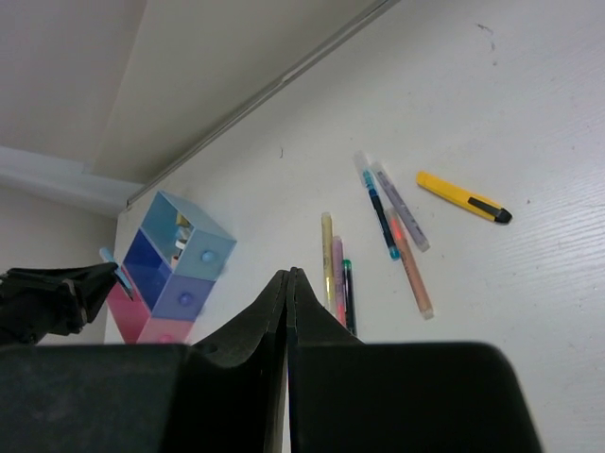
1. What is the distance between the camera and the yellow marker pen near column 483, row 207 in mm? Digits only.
338
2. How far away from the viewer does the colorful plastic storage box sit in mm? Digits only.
533
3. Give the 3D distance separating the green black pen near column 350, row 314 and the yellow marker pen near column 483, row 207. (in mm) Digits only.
171
